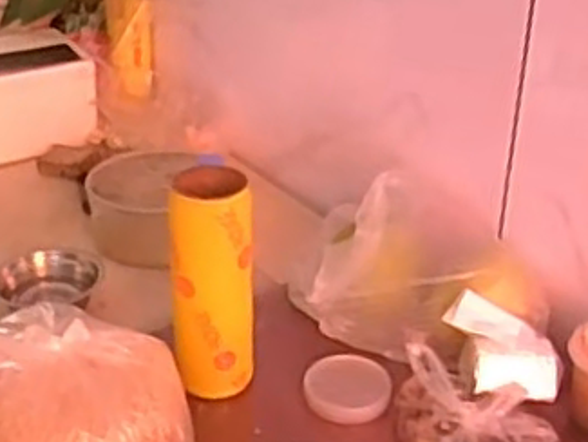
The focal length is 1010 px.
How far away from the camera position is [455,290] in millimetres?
1268

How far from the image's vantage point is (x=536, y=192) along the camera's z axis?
1280mm

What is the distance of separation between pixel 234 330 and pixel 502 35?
489 mm

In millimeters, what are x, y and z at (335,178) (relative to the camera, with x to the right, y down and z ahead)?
(66, -68, 1621)

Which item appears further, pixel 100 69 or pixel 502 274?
pixel 100 69

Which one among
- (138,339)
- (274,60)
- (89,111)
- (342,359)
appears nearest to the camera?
(138,339)

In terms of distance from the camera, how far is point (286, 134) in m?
1.707

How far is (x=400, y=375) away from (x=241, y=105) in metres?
0.718

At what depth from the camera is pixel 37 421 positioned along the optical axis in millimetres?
963

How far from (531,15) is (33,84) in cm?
96.9

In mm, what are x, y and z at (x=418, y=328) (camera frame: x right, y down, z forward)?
(154, 132, 1264)

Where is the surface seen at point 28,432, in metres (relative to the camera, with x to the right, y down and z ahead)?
(-0.250, 0.197, 0.957)

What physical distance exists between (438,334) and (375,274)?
4.41 inches

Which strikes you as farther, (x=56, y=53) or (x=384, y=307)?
(x=56, y=53)

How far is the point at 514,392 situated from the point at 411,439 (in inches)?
5.13

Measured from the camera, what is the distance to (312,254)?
1406 mm

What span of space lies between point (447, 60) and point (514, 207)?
21.7 cm

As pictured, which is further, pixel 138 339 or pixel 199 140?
pixel 199 140

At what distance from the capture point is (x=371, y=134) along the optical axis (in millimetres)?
1531

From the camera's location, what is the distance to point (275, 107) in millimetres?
1714

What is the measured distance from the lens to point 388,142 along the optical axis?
4.909 ft

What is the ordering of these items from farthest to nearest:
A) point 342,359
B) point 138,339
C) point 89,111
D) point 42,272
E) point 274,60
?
point 89,111 > point 274,60 > point 42,272 > point 342,359 > point 138,339

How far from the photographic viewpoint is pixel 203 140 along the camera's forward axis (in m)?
1.889
